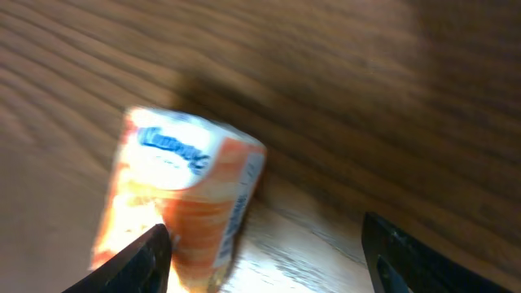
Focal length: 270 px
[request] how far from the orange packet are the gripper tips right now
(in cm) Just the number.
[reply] 3.8
